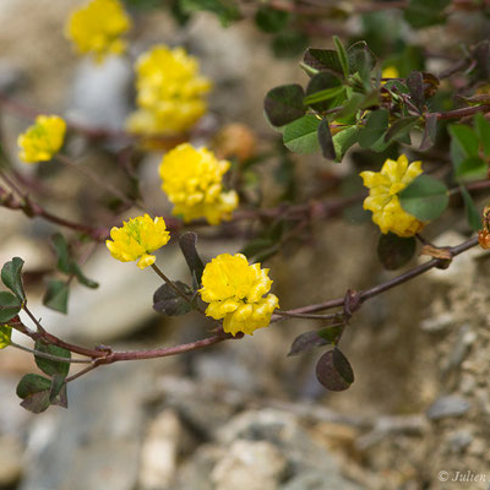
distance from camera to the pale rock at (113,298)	0.268 meters.
